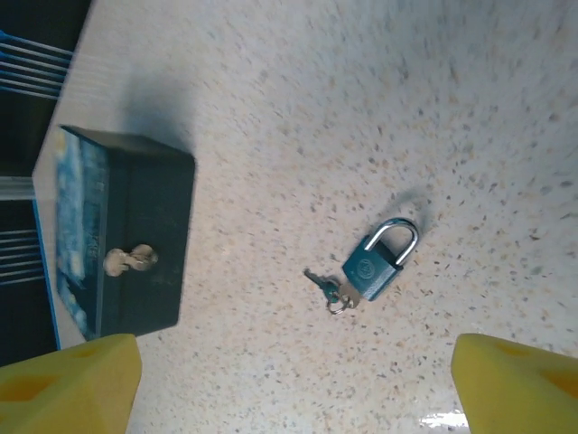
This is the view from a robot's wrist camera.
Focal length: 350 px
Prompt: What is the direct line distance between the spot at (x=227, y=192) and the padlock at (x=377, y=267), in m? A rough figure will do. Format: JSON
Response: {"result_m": 0.14}

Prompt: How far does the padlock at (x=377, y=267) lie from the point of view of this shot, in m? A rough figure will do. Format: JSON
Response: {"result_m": 0.17}

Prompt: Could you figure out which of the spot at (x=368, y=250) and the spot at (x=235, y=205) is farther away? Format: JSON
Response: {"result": "spot at (x=235, y=205)"}

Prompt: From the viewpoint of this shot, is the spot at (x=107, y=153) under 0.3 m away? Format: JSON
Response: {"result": true}

